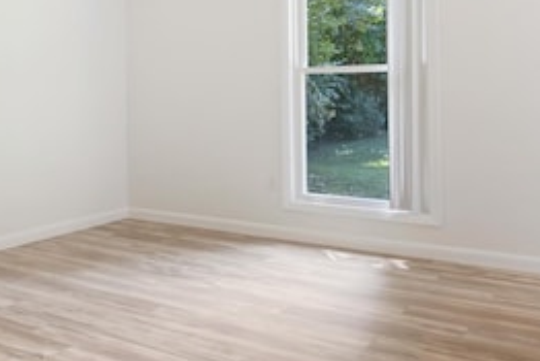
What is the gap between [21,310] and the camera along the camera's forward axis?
3.15m

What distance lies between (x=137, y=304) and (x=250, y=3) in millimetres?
2565

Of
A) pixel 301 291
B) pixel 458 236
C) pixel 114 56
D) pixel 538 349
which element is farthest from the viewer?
pixel 114 56

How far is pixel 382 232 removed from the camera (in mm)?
4554

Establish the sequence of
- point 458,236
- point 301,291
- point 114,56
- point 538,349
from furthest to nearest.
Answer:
1. point 114,56
2. point 458,236
3. point 301,291
4. point 538,349

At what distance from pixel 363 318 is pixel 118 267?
159 cm

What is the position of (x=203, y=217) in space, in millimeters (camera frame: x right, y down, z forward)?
(-575, 293, 5191)

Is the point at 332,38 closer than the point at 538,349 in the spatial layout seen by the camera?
No

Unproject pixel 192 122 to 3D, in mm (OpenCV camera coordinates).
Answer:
(-656, -485, 5136)

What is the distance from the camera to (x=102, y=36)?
5060 mm

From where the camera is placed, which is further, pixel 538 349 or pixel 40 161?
pixel 40 161

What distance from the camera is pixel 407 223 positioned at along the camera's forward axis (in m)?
4.47

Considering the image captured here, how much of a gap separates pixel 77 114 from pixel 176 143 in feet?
2.85

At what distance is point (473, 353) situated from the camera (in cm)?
291

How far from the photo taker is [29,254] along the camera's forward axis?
4201 millimetres

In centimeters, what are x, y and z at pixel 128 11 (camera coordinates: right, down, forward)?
(-125, -150, 528)

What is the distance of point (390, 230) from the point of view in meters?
4.53

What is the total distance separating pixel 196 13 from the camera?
500cm

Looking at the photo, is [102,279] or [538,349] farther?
[102,279]

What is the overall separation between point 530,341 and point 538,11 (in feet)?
6.44

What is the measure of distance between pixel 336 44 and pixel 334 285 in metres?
1.85

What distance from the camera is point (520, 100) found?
408cm

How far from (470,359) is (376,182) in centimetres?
203
